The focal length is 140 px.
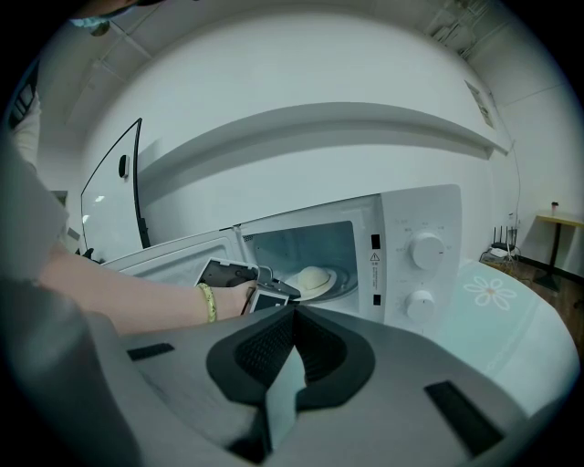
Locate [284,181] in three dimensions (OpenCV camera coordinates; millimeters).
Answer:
(-49, -274, 671)

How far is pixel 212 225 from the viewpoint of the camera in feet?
2.32

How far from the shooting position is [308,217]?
239mm

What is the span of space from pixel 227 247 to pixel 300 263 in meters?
0.32

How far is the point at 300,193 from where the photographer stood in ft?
2.22

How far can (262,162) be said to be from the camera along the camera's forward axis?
660 mm

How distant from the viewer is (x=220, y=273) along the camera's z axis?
0.20 meters

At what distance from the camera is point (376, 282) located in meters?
0.20

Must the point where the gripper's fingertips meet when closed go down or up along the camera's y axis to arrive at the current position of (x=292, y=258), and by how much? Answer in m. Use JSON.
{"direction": "down", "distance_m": 0.044}

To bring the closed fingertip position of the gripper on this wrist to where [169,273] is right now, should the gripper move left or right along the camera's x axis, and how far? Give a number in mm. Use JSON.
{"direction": "left", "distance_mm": 256}

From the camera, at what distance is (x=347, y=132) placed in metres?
0.63

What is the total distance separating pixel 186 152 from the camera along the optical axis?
587 millimetres

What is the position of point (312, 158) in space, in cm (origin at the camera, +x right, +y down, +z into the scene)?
(9.6, -39.5, 65.2)

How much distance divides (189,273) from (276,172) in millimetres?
591

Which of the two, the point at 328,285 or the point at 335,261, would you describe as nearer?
the point at 328,285

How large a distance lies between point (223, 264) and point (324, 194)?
0.60 metres

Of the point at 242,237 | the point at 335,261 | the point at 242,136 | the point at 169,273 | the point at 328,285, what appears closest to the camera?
the point at 169,273

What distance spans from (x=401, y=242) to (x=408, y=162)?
34.25 inches

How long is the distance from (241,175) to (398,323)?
2.654ft

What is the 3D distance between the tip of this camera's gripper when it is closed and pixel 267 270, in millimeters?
113

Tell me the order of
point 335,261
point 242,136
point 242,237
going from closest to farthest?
point 242,237 < point 335,261 < point 242,136

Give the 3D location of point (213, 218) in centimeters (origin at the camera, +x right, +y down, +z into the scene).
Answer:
(-44.3, -9.2, 70.1)

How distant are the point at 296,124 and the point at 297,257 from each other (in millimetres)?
676

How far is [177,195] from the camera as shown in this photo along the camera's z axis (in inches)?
26.95

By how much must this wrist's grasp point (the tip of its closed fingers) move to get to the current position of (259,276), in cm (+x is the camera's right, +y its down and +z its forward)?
(-4.2, 0.8, 8.5)

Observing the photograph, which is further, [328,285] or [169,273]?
[328,285]

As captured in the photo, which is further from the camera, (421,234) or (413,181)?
(413,181)
